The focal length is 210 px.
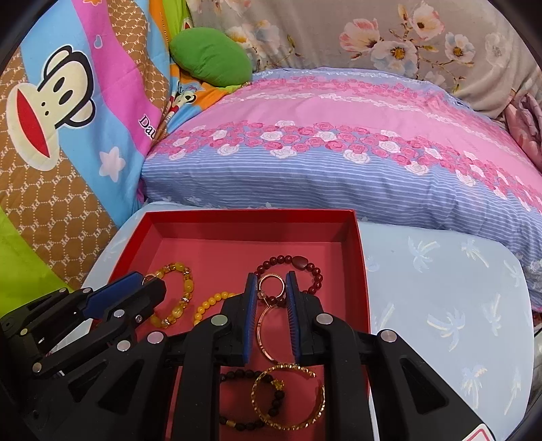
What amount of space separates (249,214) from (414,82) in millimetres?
929

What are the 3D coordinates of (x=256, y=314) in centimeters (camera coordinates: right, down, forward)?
(-1.4, 7.9, 18.1)

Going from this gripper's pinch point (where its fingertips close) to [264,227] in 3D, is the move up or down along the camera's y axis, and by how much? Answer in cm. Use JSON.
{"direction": "up", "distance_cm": 3.7}

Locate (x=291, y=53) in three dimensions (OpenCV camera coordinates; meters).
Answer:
(0.086, -0.782, 0.699)

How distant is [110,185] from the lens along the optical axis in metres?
0.273

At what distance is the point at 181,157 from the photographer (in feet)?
1.083

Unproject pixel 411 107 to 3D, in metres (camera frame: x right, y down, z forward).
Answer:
(0.389, -0.337, 0.417)

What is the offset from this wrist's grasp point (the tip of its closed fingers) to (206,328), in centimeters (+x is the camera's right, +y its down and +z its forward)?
(-2.7, 0.3, -5.6)

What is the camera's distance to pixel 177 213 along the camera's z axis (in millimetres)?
221

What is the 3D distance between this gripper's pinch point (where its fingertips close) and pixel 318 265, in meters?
0.089

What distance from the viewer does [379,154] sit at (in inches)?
10.45

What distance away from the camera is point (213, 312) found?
0.610ft

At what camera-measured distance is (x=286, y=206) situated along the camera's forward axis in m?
0.299

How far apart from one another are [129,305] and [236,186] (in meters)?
0.234

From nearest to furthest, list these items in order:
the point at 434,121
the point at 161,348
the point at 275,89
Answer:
1. the point at 161,348
2. the point at 434,121
3. the point at 275,89

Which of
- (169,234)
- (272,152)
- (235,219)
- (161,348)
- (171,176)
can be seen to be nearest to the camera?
(161,348)

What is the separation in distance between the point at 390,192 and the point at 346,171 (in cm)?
6.4

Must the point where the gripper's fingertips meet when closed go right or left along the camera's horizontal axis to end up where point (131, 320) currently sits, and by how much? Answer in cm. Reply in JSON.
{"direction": "left", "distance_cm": 7.6}

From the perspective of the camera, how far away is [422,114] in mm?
385

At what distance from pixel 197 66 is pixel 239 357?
30.13 inches

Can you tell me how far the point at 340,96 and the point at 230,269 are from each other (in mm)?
522

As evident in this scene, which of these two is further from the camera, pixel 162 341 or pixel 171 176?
pixel 171 176

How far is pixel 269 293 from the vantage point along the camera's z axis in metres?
0.191

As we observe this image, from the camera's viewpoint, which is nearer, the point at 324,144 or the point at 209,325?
the point at 209,325

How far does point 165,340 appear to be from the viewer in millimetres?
65

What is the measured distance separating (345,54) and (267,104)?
0.588 meters

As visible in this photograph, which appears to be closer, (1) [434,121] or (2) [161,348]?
(2) [161,348]
